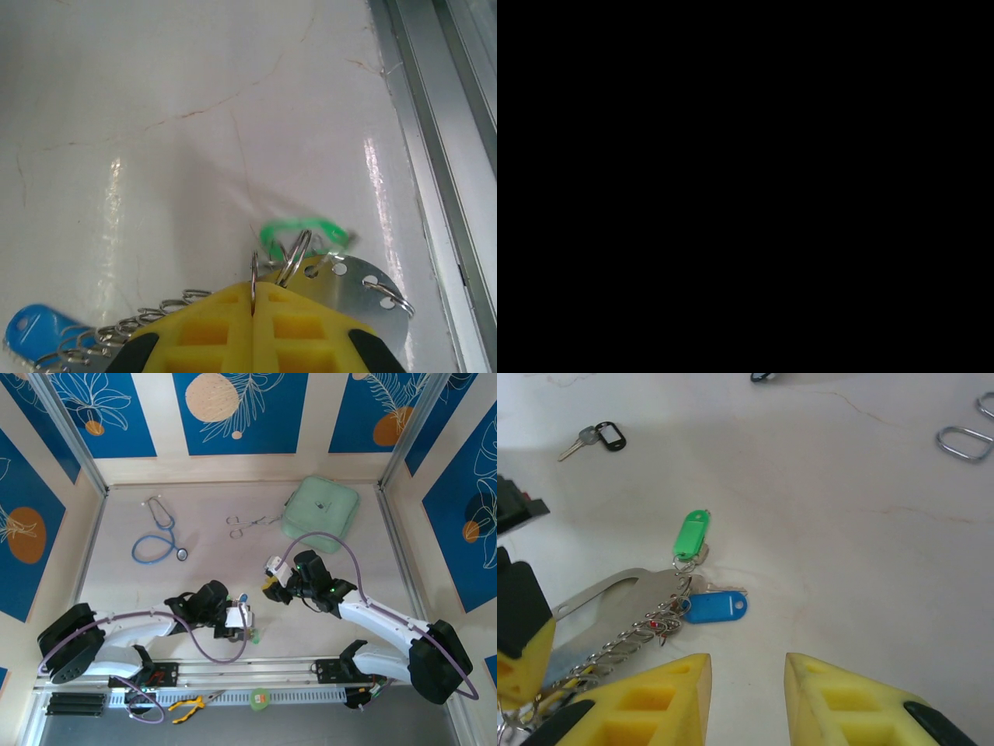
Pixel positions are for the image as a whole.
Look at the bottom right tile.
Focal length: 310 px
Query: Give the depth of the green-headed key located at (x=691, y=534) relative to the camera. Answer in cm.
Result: 25.4 centimetres.
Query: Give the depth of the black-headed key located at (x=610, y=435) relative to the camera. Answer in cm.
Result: 32.1 centimetres.
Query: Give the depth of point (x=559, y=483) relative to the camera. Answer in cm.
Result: 29.8 centimetres.
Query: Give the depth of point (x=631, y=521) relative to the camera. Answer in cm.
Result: 27.1 centimetres.
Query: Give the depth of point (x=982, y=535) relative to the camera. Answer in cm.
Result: 23.8 centimetres.
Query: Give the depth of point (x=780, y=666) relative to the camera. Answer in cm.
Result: 20.7 centimetres.
